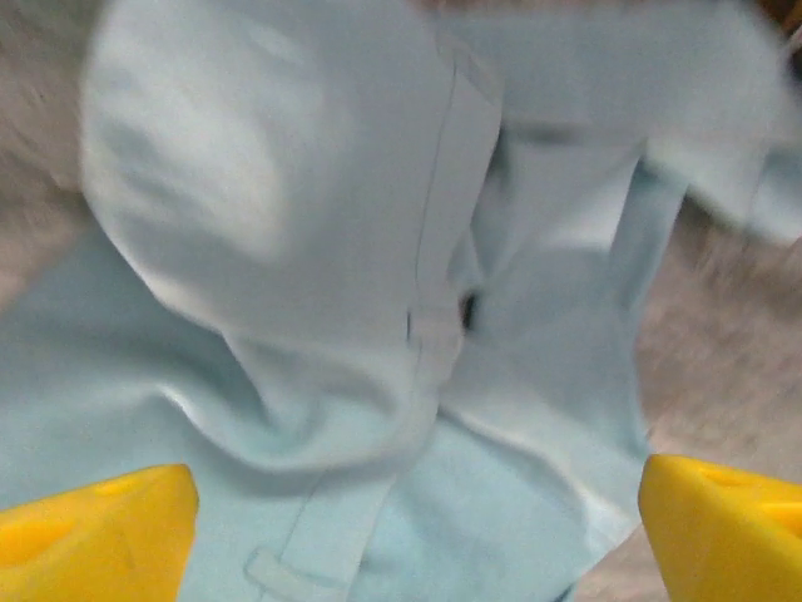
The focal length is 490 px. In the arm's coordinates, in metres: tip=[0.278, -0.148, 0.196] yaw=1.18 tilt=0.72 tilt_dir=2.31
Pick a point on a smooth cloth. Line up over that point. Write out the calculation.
Smooth cloth: pixel (313, 172)
Where the gripper would land: (309, 436)
Error right in the picture ≈ -0.006 m
Error up in the picture ≈ 0.110 m
Picture right, in the arm's axes = (cos(yaw), sin(yaw)) = (cos(1.18), sin(1.18)) = (0.381, 0.925)
Picture up, in the arm's axes = (-sin(yaw), cos(yaw)) = (-0.925, 0.381)
Move = error right * picture right + error up * picture up = -0.006 * (0.381, 0.925) + 0.110 * (-0.925, 0.381) = (-0.104, 0.036) m
Target = tip + move = (0.278, -0.148) + (-0.104, 0.036) = (0.174, -0.112) m
Distance to move = sqrt((-0.104)^2 + 0.036^2) = 0.110 m
Already lined up (within 0.02 m)? 0.110 >= 0.02, so no
